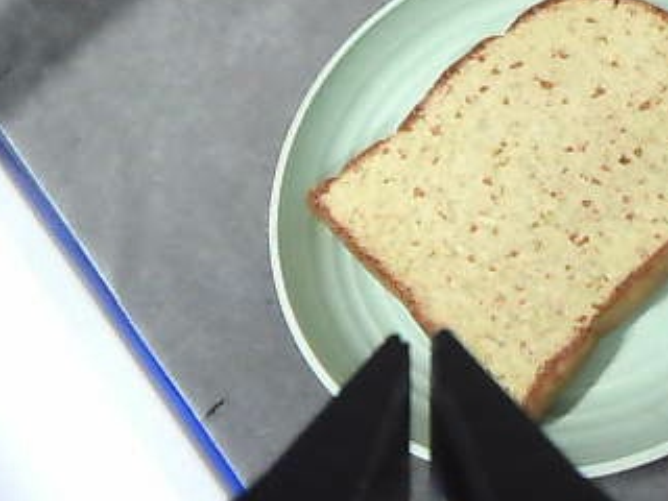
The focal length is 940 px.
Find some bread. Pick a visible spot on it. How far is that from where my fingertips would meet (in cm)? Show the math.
Where the fingertips would meet: pixel (422, 360), depth ≈ 12.3 cm
Bread: pixel (568, 159), depth ≈ 32.0 cm
Forward = object depth − fingertip depth = 32.0 − 12.3 = 19.7 cm
Right of the fingertips ≈ 5.1 cm
Down from the fingertips ≈ -2.1 cm
Straight-line distance = √(forward² + right² + down²) = √(19.7² + 5.1² + (-2.1)²) = 20.5 cm
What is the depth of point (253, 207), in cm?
39.0
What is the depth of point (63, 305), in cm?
39.7
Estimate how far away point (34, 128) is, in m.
0.453
